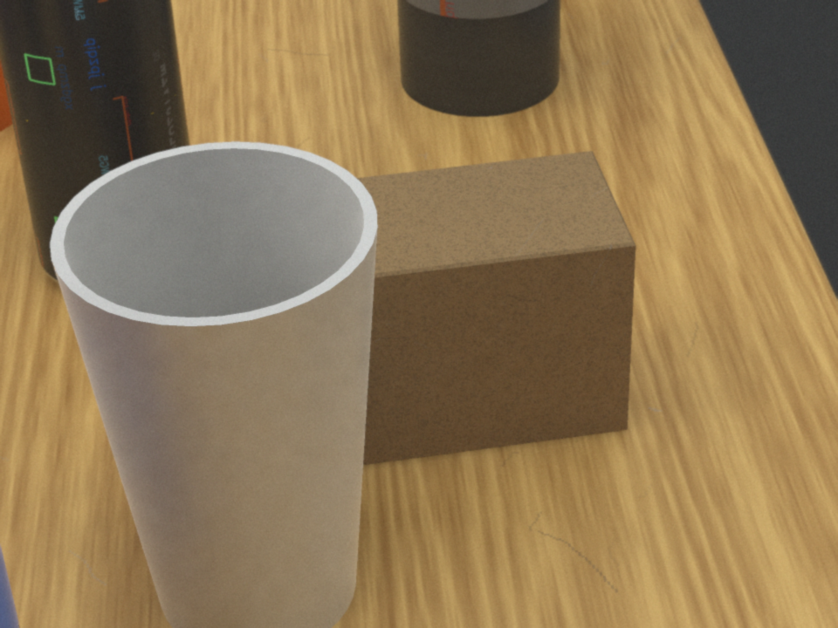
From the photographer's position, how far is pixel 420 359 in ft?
1.611

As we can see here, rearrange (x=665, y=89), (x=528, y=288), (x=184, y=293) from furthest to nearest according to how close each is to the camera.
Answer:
(x=665, y=89) > (x=528, y=288) > (x=184, y=293)

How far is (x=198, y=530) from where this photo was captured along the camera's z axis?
1.390ft

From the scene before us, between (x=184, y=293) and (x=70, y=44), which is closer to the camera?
(x=184, y=293)

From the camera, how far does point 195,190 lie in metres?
0.439

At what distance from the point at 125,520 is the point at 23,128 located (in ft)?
0.426

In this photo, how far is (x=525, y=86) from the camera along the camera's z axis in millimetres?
659

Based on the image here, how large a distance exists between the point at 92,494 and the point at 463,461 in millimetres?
104

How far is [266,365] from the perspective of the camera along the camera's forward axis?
0.389m

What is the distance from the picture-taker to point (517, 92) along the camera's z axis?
0.659 meters

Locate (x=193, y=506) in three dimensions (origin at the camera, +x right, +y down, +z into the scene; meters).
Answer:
(-0.052, 0.044, 0.418)

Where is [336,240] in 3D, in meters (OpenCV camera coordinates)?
(-0.020, -0.018, 0.433)

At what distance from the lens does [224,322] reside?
1.243ft

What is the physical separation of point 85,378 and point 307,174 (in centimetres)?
14.8

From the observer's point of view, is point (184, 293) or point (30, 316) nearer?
point (184, 293)

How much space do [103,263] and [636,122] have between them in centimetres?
27.9

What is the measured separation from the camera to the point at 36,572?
48.1 cm
